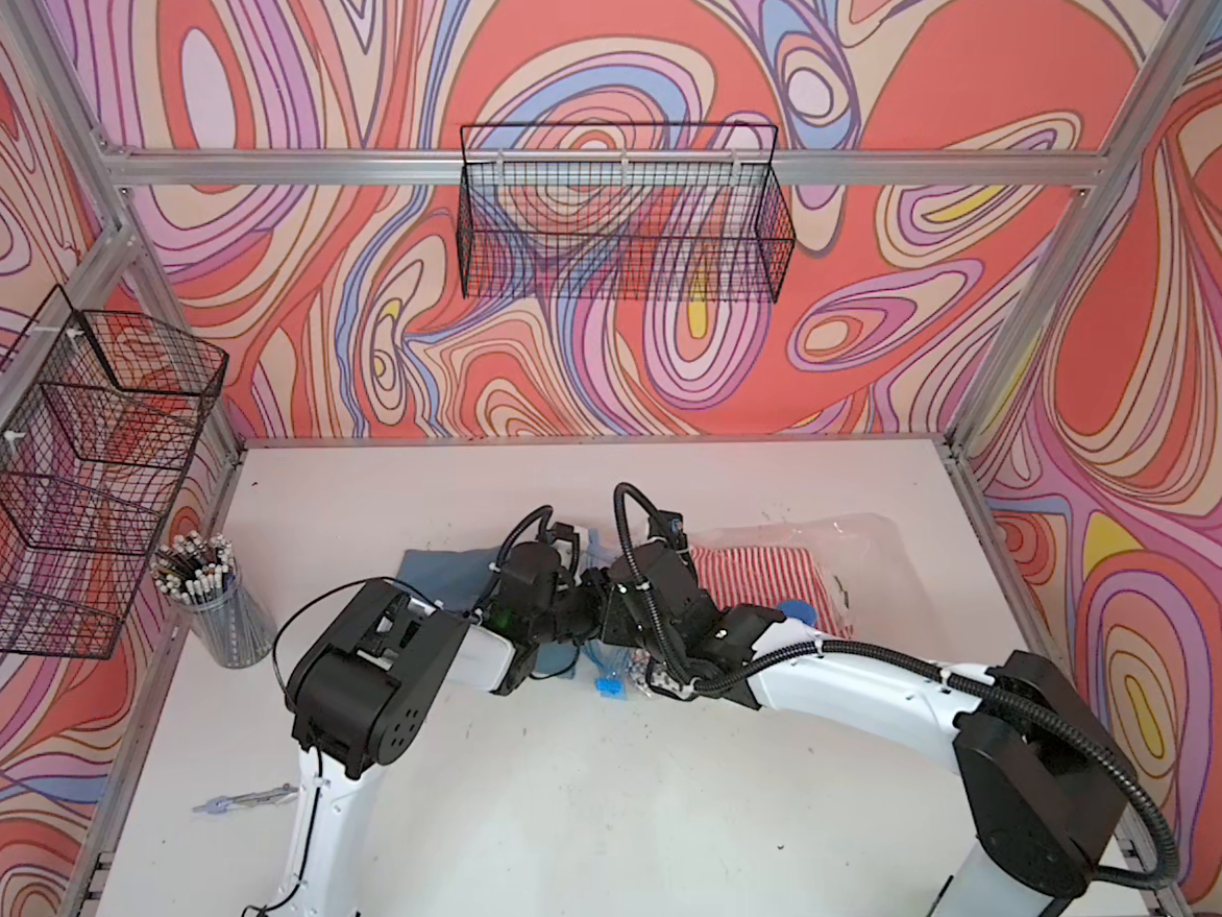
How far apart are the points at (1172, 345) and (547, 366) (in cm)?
76.6
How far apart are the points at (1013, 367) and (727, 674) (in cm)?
80.9
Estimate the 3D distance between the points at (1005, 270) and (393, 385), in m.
0.892
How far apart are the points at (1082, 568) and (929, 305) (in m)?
0.407
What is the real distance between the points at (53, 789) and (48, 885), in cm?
10.4
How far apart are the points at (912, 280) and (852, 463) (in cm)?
31.7
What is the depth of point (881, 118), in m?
0.895
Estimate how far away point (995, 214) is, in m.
0.983
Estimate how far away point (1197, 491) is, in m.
0.800
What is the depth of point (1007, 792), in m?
0.454
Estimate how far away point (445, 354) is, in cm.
114.7
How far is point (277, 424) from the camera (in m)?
1.240
